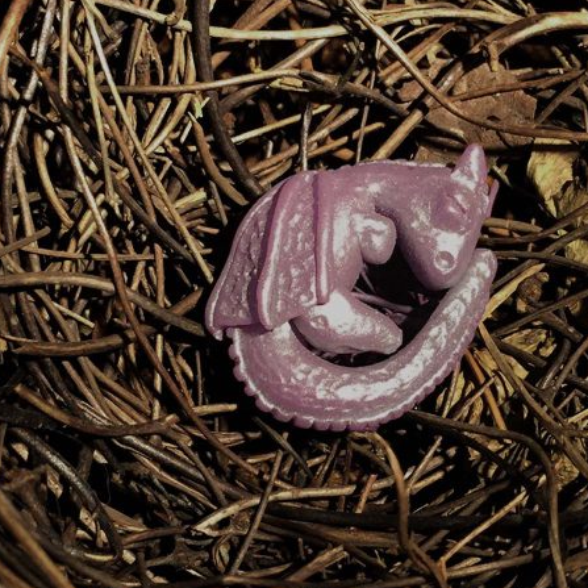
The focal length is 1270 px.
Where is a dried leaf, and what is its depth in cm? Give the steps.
Position in the image: (550, 172)
Edge pixels: (547, 211), (553, 146)
Size in pixels = sqrt((553 - 547)^2 + (211 - 146)^2) = 65 px
Real size ≈ 1.1 cm
Depth = focal length * real size / size in pixels = 1270 * 1.1 / 65 = 21.5 cm
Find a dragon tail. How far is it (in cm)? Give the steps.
Position in the image: (359, 386)
Edge pixels: (249, 393), (478, 322)
Size in pixels = sqrt((478 - 249)^2 + (393 - 322)^2) = 240 px
Real size ≈ 3.6 cm
Depth = focal length * real size / size in pixels = 1270 * 3.6 / 240 = 19.1 cm
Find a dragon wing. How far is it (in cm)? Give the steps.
Position in the image: (269, 262)
Edge pixels: (221, 337), (309, 174)
Size in pixels = sqrt((309 - 221)^2 + (337 - 174)^2) = 185 px
Real size ≈ 2.8 cm
Depth = focal length * real size / size in pixels = 1270 * 2.8 / 185 = 19.2 cm
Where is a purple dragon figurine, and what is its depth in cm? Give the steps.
Position in the image: (321, 279)
Edge pixels: (245, 387), (484, 163)
Size in pixels = sqrt((484 - 245)^2 + (387 - 163)^2) = 328 px
Real size ≈ 4.9 cm
Depth = focal length * real size / size in pixels = 1270 * 4.9 / 328 = 19.0 cm
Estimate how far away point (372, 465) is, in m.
0.212
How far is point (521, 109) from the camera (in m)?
0.215
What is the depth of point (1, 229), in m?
0.196
